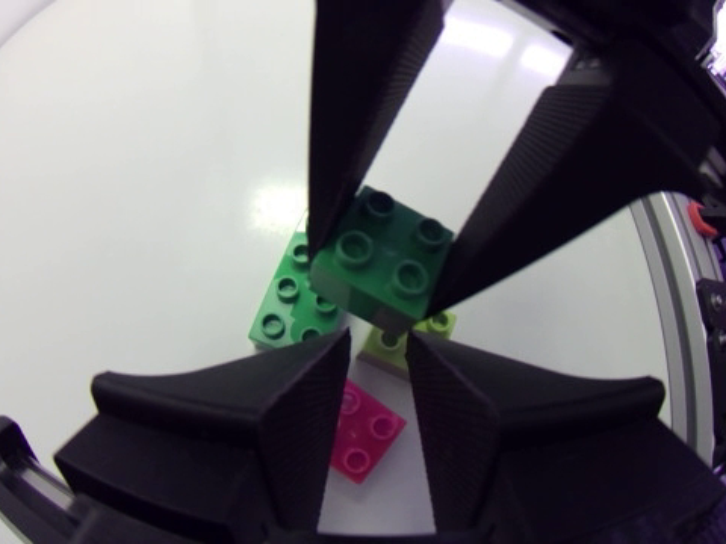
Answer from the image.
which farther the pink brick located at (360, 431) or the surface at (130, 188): The surface at (130, 188).
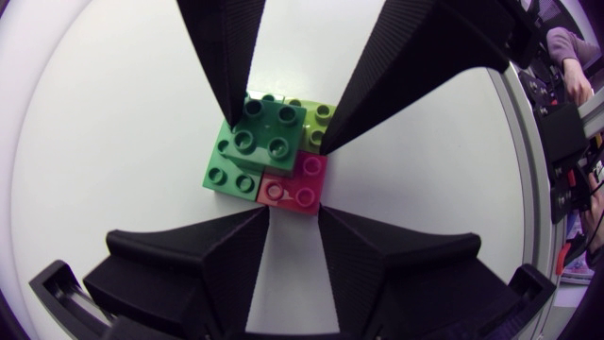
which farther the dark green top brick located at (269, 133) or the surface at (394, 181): The surface at (394, 181).
